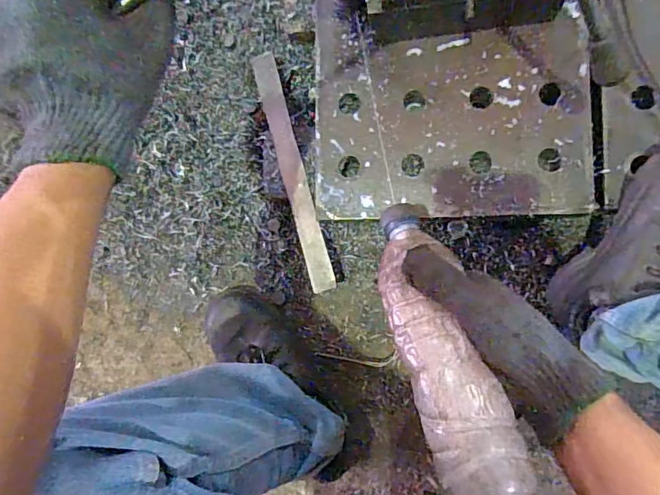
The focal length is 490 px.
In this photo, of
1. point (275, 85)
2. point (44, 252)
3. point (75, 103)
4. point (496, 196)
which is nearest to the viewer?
point (44, 252)

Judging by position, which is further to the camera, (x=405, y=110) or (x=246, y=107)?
(x=246, y=107)

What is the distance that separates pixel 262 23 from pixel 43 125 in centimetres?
47.7

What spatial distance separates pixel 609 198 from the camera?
520mm

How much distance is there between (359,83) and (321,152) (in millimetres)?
92

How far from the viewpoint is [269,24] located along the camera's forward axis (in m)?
0.677

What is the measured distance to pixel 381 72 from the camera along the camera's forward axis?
0.566 m

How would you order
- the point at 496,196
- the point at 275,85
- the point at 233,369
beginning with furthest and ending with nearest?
the point at 275,85
the point at 496,196
the point at 233,369

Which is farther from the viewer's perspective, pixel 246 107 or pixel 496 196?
pixel 246 107

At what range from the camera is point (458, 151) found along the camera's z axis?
552mm

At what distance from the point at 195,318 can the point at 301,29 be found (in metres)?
0.421

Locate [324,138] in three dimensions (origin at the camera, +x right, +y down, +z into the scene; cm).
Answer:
(-0.7, -12.9, 57.7)

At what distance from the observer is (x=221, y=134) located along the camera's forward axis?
67.6cm

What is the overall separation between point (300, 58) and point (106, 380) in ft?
1.764

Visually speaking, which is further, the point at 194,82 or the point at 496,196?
the point at 194,82

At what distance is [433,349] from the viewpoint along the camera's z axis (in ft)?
1.092

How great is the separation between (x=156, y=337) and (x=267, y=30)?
0.462 m

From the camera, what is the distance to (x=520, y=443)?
31.2cm

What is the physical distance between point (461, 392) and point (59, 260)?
0.249 meters

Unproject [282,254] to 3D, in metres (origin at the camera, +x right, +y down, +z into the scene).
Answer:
(-0.065, 0.010, 0.668)

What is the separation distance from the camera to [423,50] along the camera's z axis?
559 millimetres

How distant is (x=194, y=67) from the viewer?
0.664 m

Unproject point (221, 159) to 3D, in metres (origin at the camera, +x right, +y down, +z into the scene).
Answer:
(-0.151, -0.122, 0.680)
